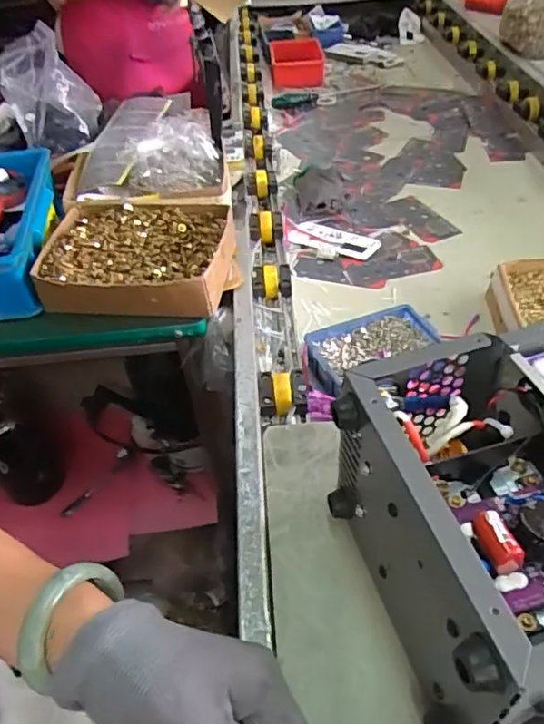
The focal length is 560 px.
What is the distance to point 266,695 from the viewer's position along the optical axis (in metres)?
0.273

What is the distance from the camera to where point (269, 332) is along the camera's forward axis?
2.322ft

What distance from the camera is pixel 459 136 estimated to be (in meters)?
1.185

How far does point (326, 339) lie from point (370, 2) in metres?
1.657

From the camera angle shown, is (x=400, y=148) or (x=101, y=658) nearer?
(x=101, y=658)

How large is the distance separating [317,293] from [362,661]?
1.790 feet

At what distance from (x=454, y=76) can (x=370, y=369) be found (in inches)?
55.01

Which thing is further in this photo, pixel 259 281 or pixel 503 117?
pixel 503 117

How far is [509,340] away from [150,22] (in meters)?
1.308

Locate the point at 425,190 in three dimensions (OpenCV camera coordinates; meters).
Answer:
(0.285, -0.317, 1.048)

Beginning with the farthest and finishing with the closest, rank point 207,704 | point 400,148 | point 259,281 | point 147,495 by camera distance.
point 400,148, point 147,495, point 259,281, point 207,704

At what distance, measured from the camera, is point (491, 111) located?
1223 mm

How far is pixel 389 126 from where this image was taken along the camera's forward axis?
1269 mm

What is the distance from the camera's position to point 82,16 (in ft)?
4.495

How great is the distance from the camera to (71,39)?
1.392 meters

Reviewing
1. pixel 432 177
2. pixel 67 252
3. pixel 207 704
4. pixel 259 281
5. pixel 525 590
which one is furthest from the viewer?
pixel 432 177

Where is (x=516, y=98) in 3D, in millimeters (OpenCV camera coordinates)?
(515, -554, 1190)

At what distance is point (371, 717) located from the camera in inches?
14.08

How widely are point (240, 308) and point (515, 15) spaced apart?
110.3cm

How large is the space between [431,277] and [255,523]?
1.731 ft

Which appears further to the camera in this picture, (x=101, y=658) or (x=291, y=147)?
(x=291, y=147)

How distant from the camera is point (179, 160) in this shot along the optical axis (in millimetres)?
826

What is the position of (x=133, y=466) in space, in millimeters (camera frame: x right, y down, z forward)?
(-239, 182, 977)
